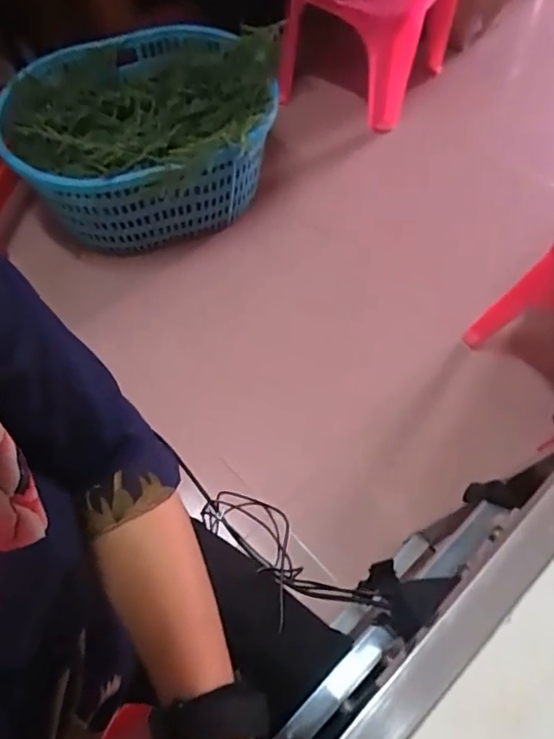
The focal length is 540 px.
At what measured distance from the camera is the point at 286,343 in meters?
1.344

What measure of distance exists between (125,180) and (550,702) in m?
1.069

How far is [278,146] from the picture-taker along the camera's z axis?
4.652ft

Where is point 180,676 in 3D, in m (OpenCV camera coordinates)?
(-0.057, 0.180, 0.318)

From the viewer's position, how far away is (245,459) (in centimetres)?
132.6

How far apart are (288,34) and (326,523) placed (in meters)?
1.166

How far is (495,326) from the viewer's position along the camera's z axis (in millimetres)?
1265

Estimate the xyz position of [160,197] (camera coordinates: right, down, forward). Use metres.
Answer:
(-0.258, -0.381, 1.190)

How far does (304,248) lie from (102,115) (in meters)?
0.586

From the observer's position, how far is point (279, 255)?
1.383 m

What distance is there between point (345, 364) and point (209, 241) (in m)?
0.473

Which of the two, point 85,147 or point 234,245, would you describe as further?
point 234,245

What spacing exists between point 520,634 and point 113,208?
1105 mm

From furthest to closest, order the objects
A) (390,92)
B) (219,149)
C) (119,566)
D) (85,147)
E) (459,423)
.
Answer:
(390,92)
(459,423)
(85,147)
(219,149)
(119,566)

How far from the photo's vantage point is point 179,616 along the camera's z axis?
331mm

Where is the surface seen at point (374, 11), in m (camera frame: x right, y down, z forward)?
(0.237, -0.870, 1.313)

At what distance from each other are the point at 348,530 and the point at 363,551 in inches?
2.19

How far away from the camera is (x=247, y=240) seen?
54.79 inches

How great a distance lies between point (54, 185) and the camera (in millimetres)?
1097

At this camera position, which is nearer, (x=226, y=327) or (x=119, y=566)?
(x=119, y=566)

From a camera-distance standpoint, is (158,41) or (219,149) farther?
(158,41)

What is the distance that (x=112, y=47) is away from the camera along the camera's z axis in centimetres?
126.8

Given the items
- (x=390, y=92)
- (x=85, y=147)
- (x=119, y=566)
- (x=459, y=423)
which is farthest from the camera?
(x=390, y=92)
